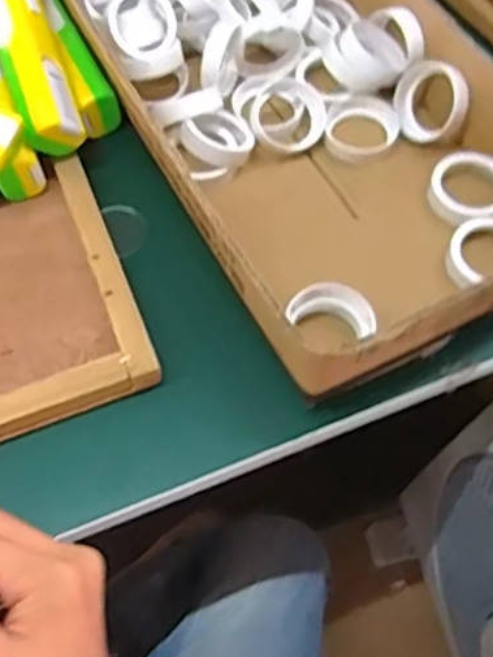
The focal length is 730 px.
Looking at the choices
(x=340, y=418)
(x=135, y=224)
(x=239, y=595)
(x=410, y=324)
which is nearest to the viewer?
(x=410, y=324)

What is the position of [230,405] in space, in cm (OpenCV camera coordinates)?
(-1.1, 4.8, 45.7)

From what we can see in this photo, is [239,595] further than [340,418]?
Yes

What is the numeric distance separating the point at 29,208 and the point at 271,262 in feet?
0.588

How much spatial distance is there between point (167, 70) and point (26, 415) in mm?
280

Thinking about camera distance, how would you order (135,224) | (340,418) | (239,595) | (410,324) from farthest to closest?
(239,595) → (135,224) → (340,418) → (410,324)

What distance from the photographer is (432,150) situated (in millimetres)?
529

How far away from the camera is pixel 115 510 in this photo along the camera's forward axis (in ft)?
1.406

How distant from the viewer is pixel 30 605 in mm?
290

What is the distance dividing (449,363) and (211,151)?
216 mm

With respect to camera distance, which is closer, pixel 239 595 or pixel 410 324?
pixel 410 324

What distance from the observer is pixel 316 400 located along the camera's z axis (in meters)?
0.455

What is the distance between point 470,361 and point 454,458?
21.3 cm

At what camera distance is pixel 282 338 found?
0.402 m

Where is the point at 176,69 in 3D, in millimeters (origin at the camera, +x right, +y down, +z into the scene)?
(-54, -197, 549)

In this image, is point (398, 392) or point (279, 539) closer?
point (398, 392)

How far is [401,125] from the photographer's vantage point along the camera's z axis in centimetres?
54.3

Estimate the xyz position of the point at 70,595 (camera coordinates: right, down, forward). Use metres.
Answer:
(-0.072, 0.108, 0.293)

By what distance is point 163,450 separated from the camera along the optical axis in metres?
0.444

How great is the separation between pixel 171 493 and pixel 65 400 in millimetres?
84

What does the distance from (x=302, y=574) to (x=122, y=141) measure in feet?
1.280

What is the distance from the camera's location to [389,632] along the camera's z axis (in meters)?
0.822

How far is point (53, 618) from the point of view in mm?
289
